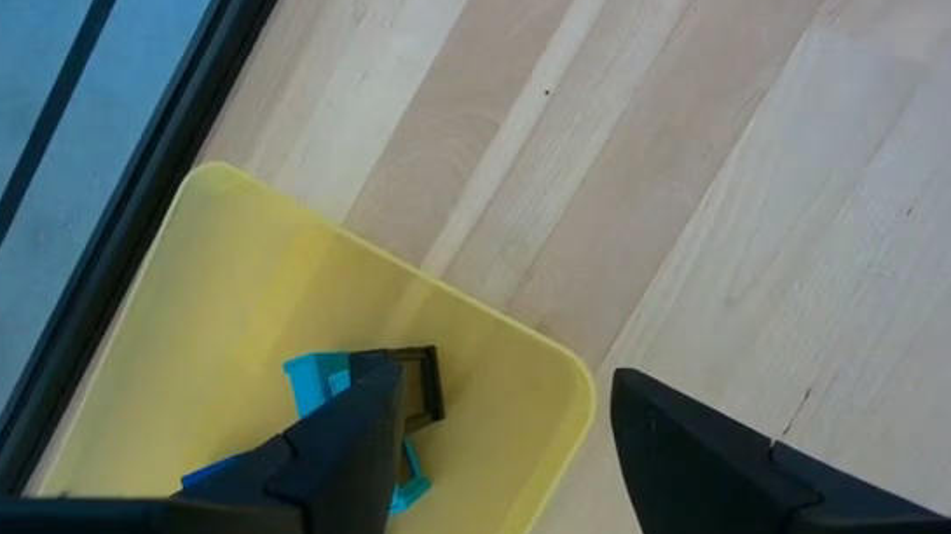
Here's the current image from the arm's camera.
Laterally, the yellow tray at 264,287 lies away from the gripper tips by 0.109 m left.
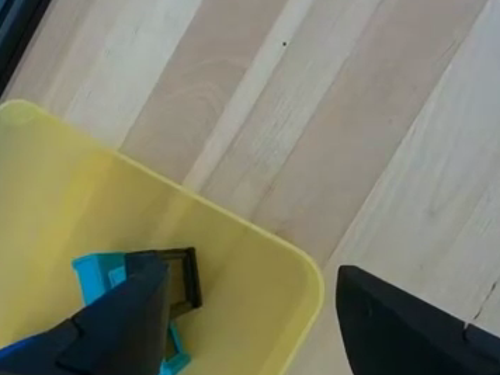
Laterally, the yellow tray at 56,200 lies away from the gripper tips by 0.109 m left.
